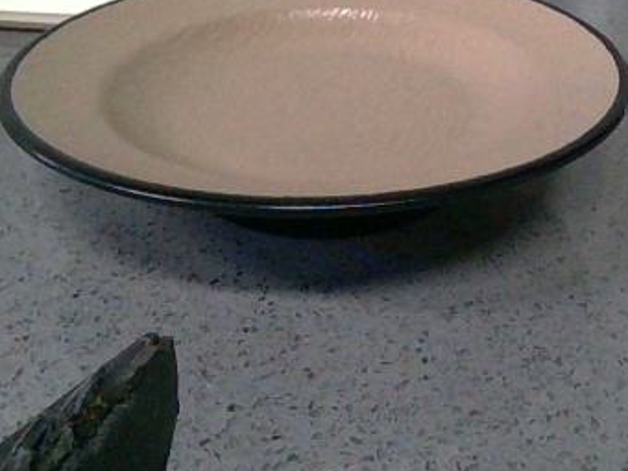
> Compare the depth of point (x=383, y=447) and point (x=85, y=239); which is closer to the camera?
Point (x=383, y=447).
> Point (x=85, y=239) to point (x=50, y=440), how far, in millimetres?
Approximately 191 millimeters.
> Please report the distance between the lens and point (x=135, y=401). Use millimetres.
Approximately 89 millimeters.
> Ranking point (x=383, y=460) and point (x=50, y=440) by distance from the camera, which comes out farther?
Point (x=383, y=460).
